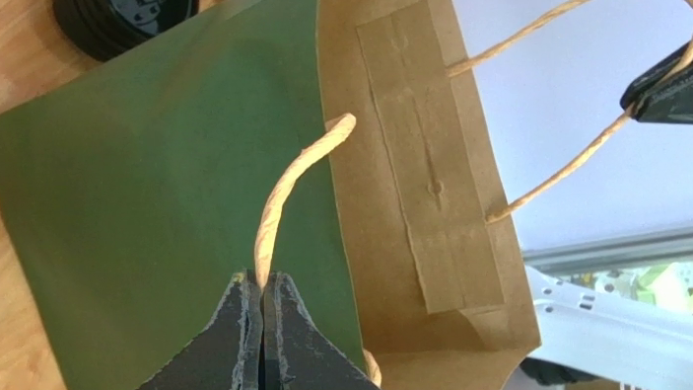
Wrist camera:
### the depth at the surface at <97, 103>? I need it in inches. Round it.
Approximately 12 inches

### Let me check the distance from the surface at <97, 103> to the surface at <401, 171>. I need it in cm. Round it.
Approximately 15 centimeters

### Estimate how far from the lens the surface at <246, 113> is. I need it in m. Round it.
Approximately 0.24 meters

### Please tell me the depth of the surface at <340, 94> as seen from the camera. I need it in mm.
Approximately 283 millimeters

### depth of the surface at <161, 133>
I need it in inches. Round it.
Approximately 10 inches

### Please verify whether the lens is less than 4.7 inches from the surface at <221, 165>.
No

